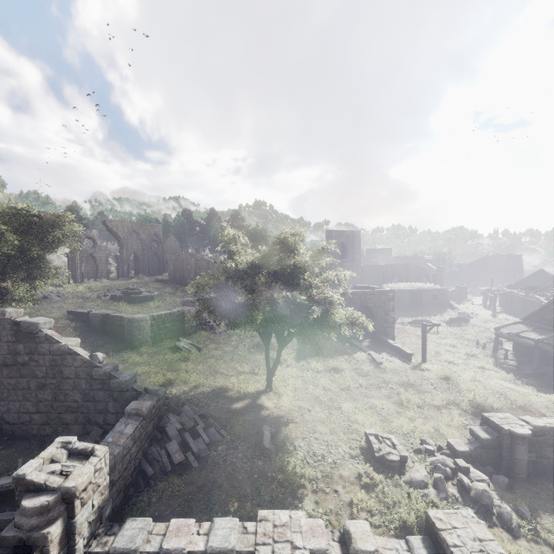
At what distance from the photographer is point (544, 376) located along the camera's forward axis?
2167 cm

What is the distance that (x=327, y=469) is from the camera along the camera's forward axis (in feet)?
35.9

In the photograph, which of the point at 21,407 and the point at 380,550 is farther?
the point at 21,407

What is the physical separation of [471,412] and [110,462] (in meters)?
18.1

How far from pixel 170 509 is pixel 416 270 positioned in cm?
5007

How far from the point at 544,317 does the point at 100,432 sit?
33.4 metres

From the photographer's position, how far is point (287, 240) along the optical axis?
14.7 m

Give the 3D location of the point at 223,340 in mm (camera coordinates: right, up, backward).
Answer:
(-4709, -5627, -24500)

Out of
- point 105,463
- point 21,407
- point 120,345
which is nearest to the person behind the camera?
point 105,463

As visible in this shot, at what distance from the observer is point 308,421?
13945 millimetres

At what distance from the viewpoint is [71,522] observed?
20.3ft

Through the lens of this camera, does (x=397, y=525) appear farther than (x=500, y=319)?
No

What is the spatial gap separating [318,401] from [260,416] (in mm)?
4075

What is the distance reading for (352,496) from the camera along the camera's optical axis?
970 centimetres

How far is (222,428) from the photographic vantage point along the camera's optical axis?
1293cm

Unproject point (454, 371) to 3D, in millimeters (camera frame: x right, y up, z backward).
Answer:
(12911, -6913, -20203)

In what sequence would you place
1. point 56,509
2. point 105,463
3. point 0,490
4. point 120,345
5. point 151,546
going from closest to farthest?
point 56,509 < point 151,546 < point 105,463 < point 0,490 < point 120,345

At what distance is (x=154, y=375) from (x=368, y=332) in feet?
75.1

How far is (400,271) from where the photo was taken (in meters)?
49.0

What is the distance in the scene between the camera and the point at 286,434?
1248 cm

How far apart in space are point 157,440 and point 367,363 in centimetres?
1528

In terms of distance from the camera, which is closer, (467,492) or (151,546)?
(151,546)

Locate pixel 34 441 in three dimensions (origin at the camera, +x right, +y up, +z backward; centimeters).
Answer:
(-936, -636, -1068)
